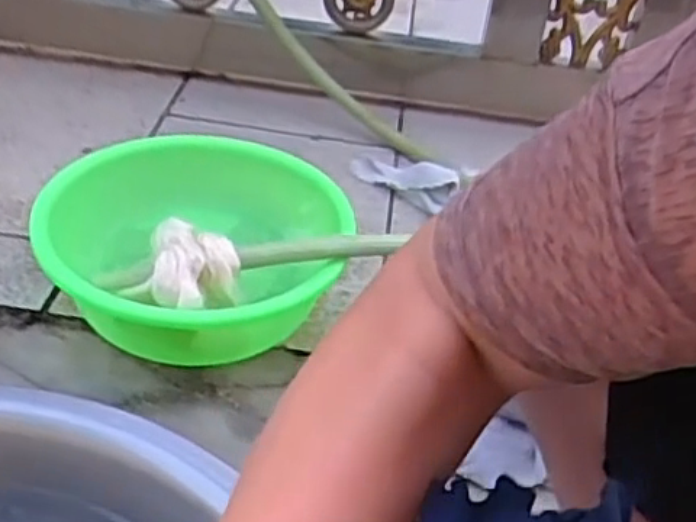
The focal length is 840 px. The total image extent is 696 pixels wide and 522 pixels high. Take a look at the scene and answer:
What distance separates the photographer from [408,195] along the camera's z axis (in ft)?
3.346

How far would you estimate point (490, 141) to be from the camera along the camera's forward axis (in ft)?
4.143

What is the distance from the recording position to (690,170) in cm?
20.7

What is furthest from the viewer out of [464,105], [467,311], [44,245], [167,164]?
[464,105]

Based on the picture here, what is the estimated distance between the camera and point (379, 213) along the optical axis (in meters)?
1.019

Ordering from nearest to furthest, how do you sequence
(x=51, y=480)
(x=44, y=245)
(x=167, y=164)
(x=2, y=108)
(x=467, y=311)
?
(x=467, y=311)
(x=51, y=480)
(x=44, y=245)
(x=167, y=164)
(x=2, y=108)

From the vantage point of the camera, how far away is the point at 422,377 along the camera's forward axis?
0.928 ft

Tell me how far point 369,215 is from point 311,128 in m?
0.216

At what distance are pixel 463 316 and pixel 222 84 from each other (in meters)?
1.045

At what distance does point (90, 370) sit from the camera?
74.8 cm

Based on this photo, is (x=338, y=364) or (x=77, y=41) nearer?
(x=338, y=364)

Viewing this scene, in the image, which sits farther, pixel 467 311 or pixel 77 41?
pixel 77 41

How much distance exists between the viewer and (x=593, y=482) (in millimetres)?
342

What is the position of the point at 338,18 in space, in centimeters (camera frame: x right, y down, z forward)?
(-1.3, -35.4, 123.2)

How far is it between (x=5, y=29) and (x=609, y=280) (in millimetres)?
1246

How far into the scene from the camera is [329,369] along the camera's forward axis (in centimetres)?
29.4

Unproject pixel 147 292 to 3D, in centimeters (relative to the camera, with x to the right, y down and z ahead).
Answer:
(-16.2, 2.5, 68.1)

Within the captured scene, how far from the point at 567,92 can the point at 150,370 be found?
752 mm

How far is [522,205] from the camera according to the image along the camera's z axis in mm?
255

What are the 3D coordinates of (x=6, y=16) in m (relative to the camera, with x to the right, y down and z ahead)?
(-0.506, -0.362, 1.263)

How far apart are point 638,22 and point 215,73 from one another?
61.3 cm

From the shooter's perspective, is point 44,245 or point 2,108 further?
point 2,108
